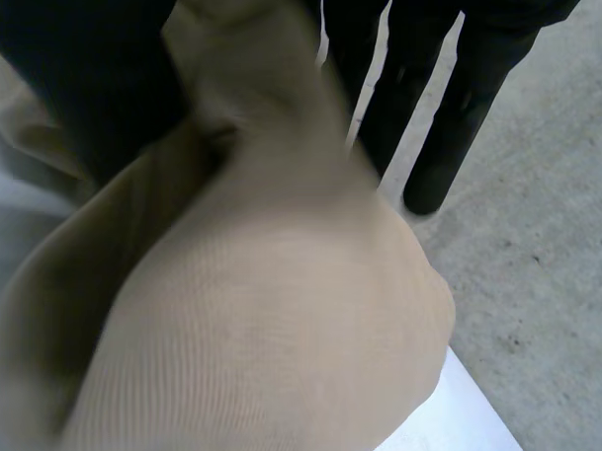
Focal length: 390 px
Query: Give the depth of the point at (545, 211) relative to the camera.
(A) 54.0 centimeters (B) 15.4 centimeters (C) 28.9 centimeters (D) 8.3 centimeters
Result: A
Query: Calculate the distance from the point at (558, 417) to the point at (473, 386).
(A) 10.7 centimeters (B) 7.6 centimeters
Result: A
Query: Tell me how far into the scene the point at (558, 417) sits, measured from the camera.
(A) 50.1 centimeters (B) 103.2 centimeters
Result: A
